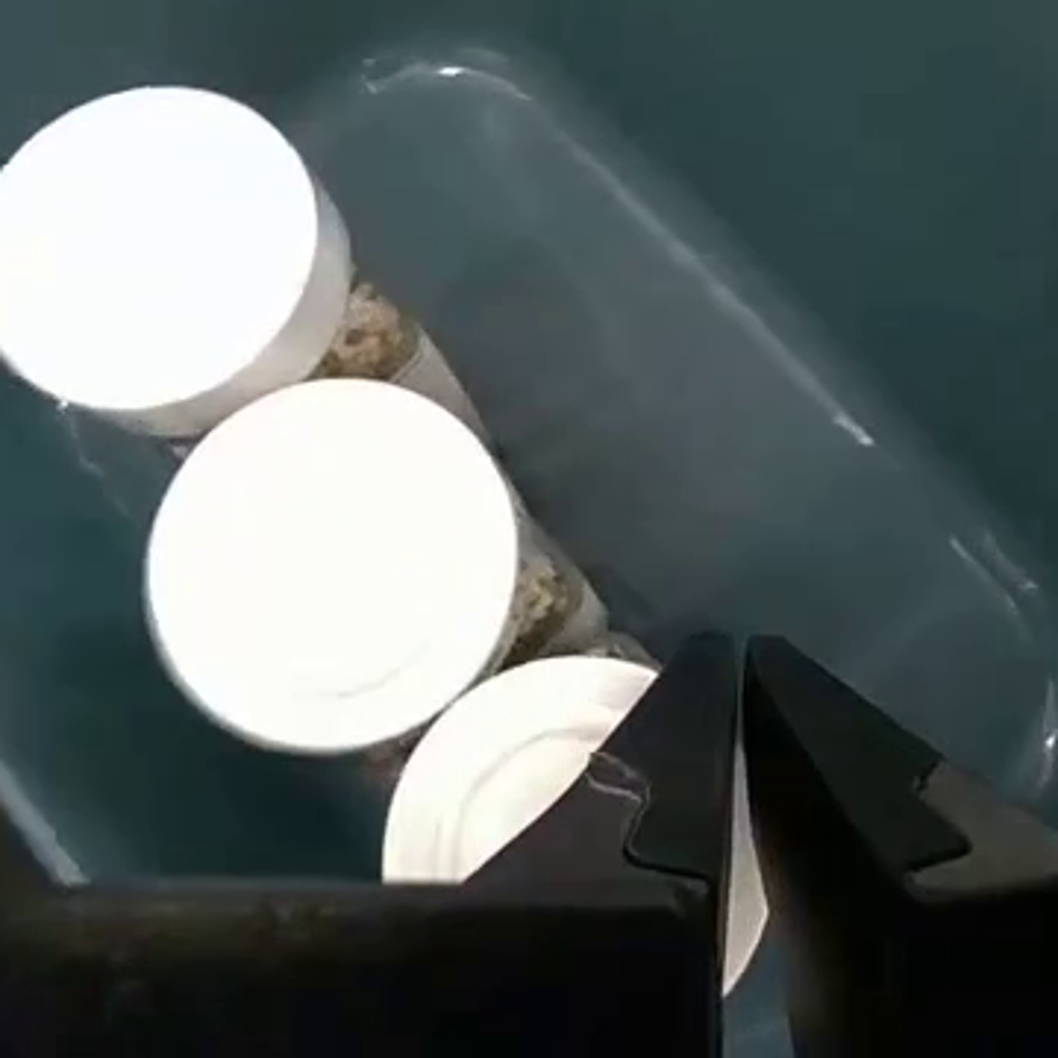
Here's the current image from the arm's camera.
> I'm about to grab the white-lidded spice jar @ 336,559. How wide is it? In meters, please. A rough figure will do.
0.05 meters.
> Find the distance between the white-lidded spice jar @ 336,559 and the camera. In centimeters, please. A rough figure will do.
11 centimeters.
